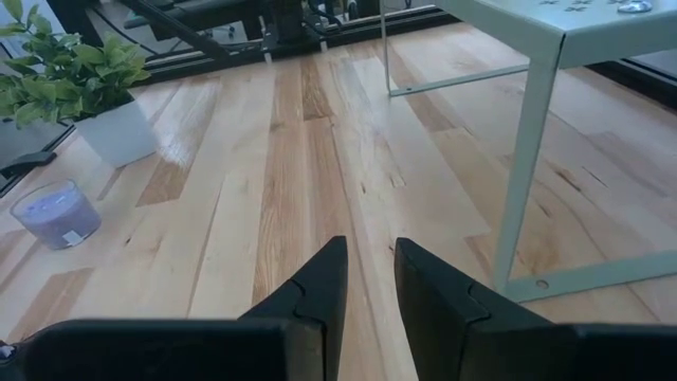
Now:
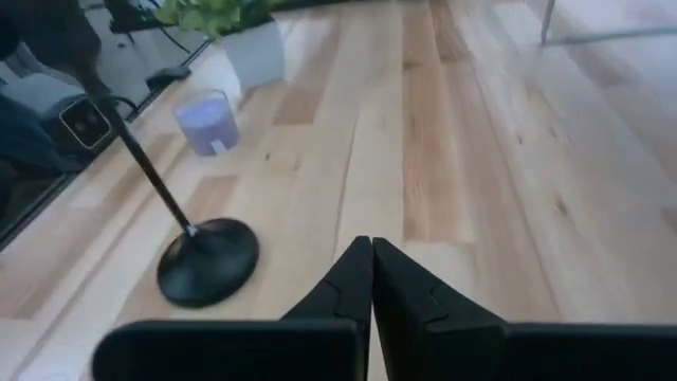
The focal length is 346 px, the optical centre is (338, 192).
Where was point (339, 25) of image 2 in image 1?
[217, 91]
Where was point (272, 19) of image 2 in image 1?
[132, 99]
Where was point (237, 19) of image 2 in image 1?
[80, 108]
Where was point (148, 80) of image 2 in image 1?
[5, 170]
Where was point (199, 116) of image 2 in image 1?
[45, 210]
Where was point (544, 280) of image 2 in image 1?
[372, 327]
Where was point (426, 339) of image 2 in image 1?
on the gripper
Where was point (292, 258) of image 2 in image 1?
hidden
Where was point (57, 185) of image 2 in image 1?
out of view
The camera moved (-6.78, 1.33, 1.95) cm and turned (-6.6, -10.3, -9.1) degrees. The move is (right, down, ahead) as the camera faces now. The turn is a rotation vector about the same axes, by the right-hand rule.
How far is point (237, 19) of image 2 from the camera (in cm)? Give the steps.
Same point in image 1: (80, 108)
Lens distortion: small
Corrected for the turn = (80, 108) rotated by (6.6, 10.3, 9.1) degrees = (176, 43)
Disparity in x = 176 - 237 = -61 px
Pixels from centre = 176 - 338 = -162 px
Depth = (focal length * move right - pixels from centre * move ahead) / disparity = (346 * (-6.78) - (-162) * 1.95) / (-61) = (-2345.88 - (-315.9)) / (-61) = -2029.98 / (-61) = 33.3 cm
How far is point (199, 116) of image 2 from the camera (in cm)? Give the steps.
Same point in image 1: (45, 210)
Lens distortion: small
Corrected for the turn = (45, 210) rotated by (6.6, 10.3, 9.1) degrees = (140, 134)
Disparity in x = 140 - 199 = -59 px
Pixels from centre = 140 - 338 = -198 px
Depth = (focal length * move right - pixels from centre * move ahead) / disparity = (346 * (-6.78) - (-198) * 1.95) / (-59) = (-2345.88 - (-386.1)) / (-59) = -1959.78 / (-59) = 33.2 cm
